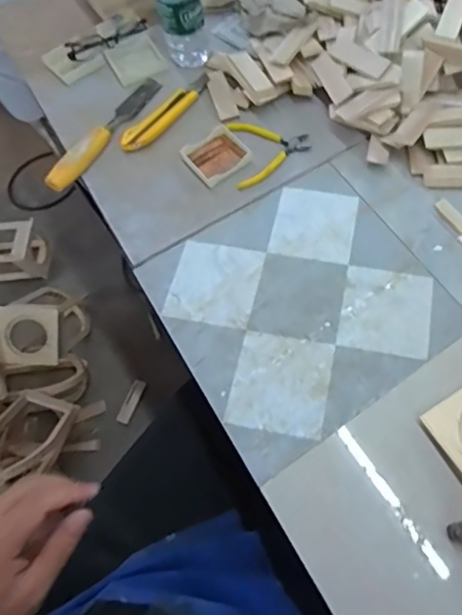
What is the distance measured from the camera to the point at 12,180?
1657 millimetres

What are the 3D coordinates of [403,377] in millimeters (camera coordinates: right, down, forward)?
(191, 75, 569)

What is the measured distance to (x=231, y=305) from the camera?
0.637 m

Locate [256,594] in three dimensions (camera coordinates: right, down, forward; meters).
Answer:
(0.033, 0.306, 0.617)

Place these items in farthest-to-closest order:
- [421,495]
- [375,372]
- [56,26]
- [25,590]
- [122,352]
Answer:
[122,352], [56,26], [375,372], [421,495], [25,590]

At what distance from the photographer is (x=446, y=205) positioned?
0.646 metres

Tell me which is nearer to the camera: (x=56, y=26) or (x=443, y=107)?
(x=443, y=107)

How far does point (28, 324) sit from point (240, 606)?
0.827m

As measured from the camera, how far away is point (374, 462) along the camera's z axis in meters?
0.546

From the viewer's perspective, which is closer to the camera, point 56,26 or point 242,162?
point 242,162

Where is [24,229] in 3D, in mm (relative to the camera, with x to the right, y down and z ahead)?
(-532, -218, 1468)

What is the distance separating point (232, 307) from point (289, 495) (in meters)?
0.214

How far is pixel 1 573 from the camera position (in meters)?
0.468

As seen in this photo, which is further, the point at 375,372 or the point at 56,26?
the point at 56,26

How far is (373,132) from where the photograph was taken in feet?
2.205

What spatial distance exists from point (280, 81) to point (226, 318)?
35.5cm

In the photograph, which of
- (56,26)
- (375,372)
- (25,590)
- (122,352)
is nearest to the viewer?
(25,590)

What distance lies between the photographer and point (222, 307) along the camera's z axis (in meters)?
0.638

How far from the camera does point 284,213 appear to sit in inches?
26.64

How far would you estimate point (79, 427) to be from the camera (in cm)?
132.8

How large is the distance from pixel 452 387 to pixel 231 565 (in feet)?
1.026

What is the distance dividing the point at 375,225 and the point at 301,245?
10.3 centimetres

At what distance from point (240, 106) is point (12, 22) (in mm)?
510
